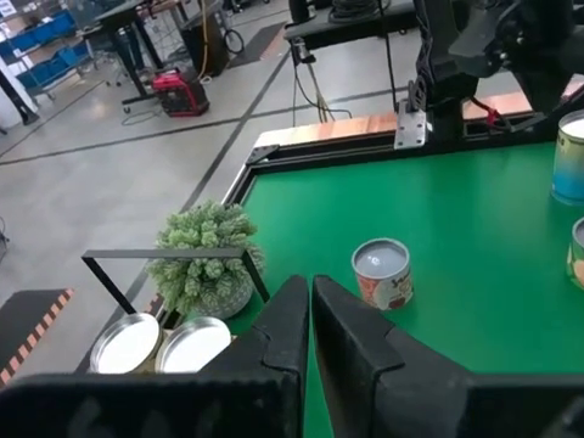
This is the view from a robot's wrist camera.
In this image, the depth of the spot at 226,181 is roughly 262 cm.
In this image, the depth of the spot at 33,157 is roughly 428 cm.
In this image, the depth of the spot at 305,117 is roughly 302 cm.
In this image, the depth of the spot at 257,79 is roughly 403 cm.
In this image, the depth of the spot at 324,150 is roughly 79 cm.
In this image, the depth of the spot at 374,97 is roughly 295 cm.
